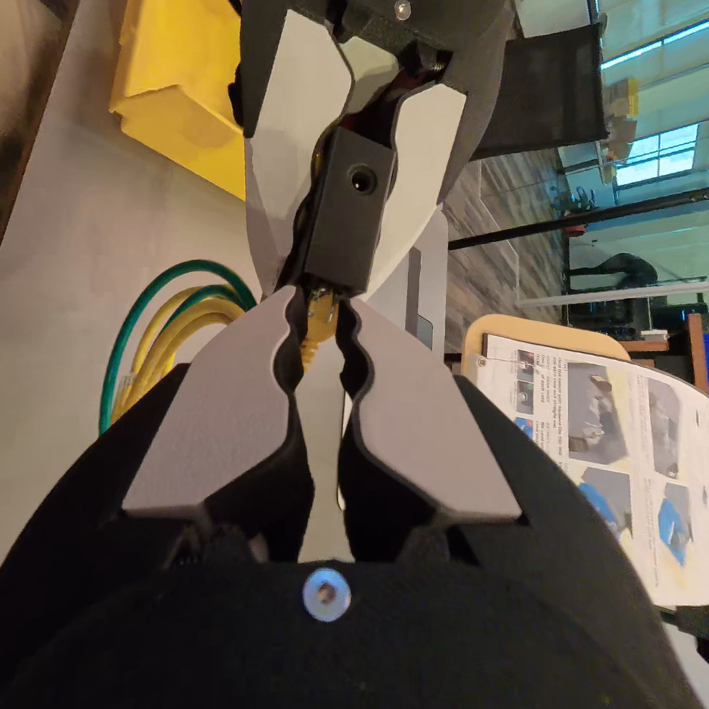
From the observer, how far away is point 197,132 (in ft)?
0.953

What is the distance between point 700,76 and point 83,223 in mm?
7278

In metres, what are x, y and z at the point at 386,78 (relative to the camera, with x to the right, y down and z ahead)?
(0.011, -0.112, 0.149)

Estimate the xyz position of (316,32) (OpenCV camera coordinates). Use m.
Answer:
(-0.013, -0.106, 0.119)

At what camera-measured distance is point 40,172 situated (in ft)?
0.840

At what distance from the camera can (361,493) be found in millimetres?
79

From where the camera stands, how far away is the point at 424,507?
0.067 m

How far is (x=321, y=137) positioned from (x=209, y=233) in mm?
286

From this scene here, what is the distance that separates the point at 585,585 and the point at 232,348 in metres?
0.080

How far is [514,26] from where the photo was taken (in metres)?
4.417

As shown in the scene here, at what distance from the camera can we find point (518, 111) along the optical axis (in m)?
1.183

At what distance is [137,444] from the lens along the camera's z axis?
0.071m

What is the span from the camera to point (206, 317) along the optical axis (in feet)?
0.484

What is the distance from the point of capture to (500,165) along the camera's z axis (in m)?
4.039

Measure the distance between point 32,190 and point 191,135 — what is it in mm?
123

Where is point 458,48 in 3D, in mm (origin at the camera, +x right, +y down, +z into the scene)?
(36, -109, 134)
